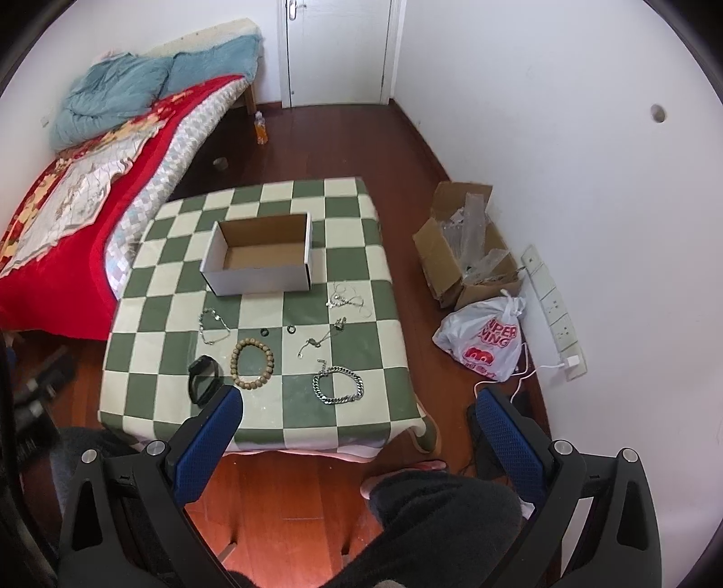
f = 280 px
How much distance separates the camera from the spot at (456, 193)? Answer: The spot at (456, 193) sits about 91.5 centimeters away.
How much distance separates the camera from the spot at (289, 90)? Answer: The spot at (289, 90) sits about 179.6 centimeters away.
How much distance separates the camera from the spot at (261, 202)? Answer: The spot at (261, 202) sits about 58.7 centimeters away.
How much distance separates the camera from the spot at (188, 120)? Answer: The spot at (188, 120) sits about 84.6 centimeters away.
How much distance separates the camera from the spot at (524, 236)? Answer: The spot at (524, 236) sits about 81.2 centimeters away.
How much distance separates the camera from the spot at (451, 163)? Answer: The spot at (451, 163) sits about 125.9 centimeters away.
